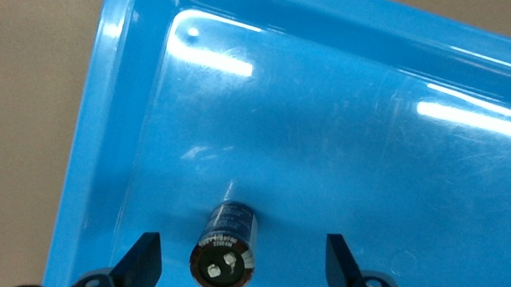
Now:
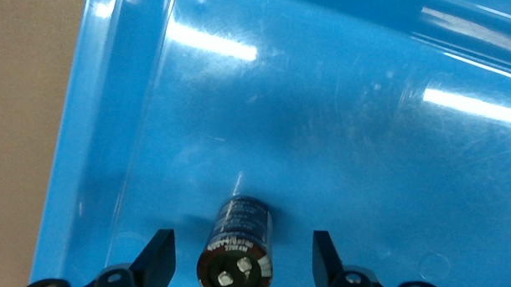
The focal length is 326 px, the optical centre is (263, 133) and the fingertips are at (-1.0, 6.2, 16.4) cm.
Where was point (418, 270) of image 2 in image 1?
[388, 266]
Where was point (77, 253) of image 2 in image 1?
[87, 247]
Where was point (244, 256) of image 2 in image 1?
[230, 251]
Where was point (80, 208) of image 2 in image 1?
[89, 212]
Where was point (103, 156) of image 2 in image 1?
[109, 169]
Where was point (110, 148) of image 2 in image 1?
[115, 161]
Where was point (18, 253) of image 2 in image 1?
[32, 251]
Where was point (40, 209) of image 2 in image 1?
[53, 214]
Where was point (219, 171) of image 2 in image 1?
[213, 177]
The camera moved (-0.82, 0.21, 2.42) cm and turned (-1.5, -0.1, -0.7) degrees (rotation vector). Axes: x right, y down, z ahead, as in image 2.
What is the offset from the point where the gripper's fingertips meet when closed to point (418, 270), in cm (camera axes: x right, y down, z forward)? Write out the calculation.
Match in image 1: (388, 266)
Lens distortion: small
Without the rotation = (388, 266) rotated by (1.5, 0.1, 0.7) degrees = (386, 258)
Parallax in x = 386 - 418 = -32 px
Pixels from centre = 386 - 263 = 123 px
Depth = (focal length * move right - pixels from centre * move ahead) / parallax = (326 * (-0.82) - 123 * 2.42) / (-32) = (-267.32 - 297.66) / (-32) = -564.98 / (-32) = 17.7 cm
Right of the camera: about 8.5 cm
Down from the camera: about 7.6 cm
From the fingertips = (right, down, depth) - fingertips = (8.5, 7.6, 17.7) - (-1.0, 6.2, 16.4) = (9.5, 1.4, 1.3) cm
Between the fingers? no
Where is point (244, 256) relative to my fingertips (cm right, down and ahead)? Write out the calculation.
Match in image 1: (230, 251)
Lens distortion: small
Without the rotation = (230, 251) rotated by (1.5, 0.1, 0.7) degrees = (229, 241)
Parallax in x = 229 - 244 = -15 px
Pixels from centre = 229 - 263 = -34 px
Depth = (focal length * move right - pixels from centre * move ahead) / parallax = (326 * (-0.82) - (-34) * 2.42) / (-15) = (-267.32 - (-82.28)) / (-15) = -185.04 / (-15) = 12.3 cm
Right of the camera = (x - centre x) * depth / focal length = (244 - 263) * 12.3 / 326 = -0.7 cm
Down from the camera = (y - centre y) * depth / focal length = (256 - 133) * 12.3 / 326 = 4.6 cm
From the fingertips = (right, down, depth) - fingertips = (-0.7, 4.6, 12.3) - (-1.0, 6.2, 16.4) = (0.3, -1.6, -4.1) cm
Between the fingers? no
